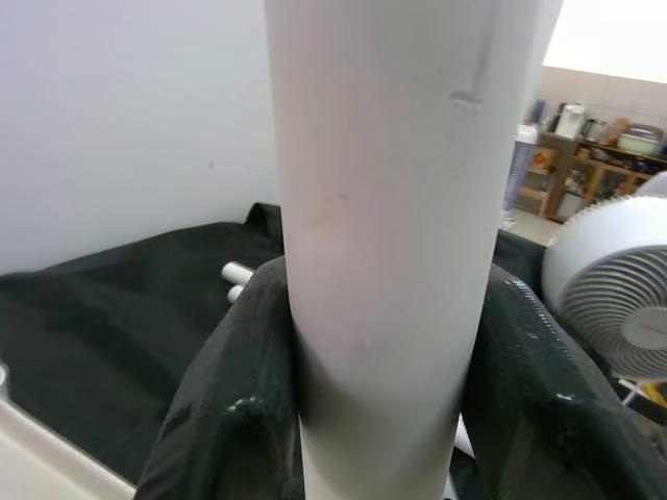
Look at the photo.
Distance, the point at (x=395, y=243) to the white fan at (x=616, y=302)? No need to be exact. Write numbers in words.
Six hundred seventy-nine millimetres.
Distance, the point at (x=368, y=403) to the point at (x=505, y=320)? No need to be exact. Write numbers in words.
Twenty-five millimetres.
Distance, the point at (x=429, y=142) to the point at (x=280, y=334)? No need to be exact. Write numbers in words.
Thirty-six millimetres.
